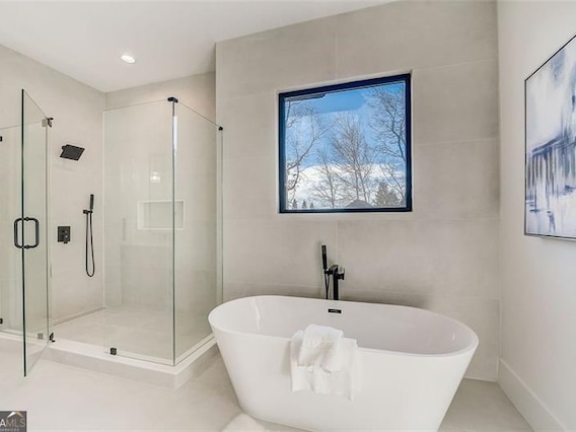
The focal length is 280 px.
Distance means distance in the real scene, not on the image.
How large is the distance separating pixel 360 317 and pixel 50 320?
2624 millimetres

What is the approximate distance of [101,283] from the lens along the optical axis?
9.59 feet

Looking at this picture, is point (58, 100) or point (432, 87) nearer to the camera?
point (432, 87)

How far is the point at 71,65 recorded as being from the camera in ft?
9.60

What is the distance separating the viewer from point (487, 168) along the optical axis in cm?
192

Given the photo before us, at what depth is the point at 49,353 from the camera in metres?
2.18

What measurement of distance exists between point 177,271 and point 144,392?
83 centimetres

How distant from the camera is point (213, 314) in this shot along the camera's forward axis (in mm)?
1779

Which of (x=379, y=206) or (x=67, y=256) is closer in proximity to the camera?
(x=379, y=206)

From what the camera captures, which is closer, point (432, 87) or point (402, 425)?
point (402, 425)

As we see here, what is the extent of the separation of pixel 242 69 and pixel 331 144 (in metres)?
1.07

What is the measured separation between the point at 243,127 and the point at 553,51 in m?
2.05

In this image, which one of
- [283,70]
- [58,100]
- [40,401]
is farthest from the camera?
[58,100]

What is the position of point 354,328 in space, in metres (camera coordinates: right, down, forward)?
(0.48, 0.81, 1.99)

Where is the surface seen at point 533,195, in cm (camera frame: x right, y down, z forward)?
(133, -11, 149)

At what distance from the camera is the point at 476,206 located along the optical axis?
1.94m

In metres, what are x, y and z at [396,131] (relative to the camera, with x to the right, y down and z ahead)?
(0.86, -0.67, 2.19)

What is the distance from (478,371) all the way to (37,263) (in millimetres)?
3396

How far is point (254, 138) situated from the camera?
2455 mm

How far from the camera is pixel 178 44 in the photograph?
8.55 ft

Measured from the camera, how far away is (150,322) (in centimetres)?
229

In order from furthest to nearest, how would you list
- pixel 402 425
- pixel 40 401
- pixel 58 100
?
1. pixel 58 100
2. pixel 40 401
3. pixel 402 425

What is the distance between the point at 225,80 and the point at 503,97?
2.20 metres
